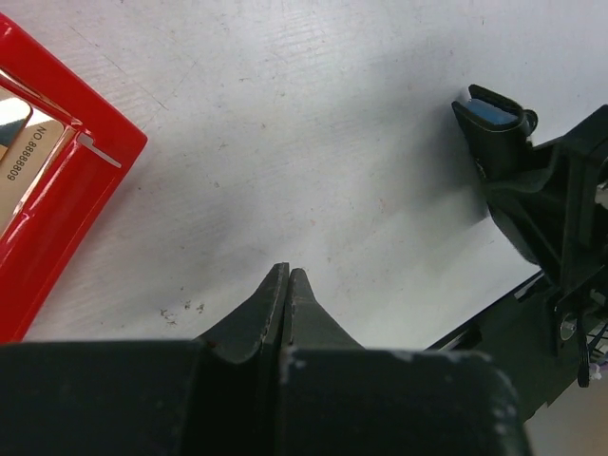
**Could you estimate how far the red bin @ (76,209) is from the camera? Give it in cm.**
13 centimeters

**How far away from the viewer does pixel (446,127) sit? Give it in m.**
0.26 meters

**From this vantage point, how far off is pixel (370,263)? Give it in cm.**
25 centimeters

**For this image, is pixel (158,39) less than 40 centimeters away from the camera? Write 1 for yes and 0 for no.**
1

